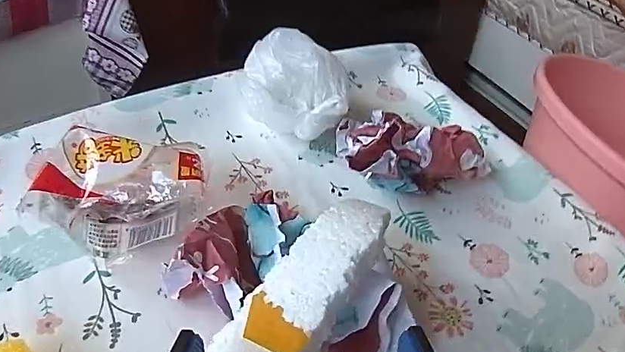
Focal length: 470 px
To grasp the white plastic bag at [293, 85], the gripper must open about 0.061 meters.
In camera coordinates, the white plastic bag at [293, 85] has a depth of 0.242 meters.
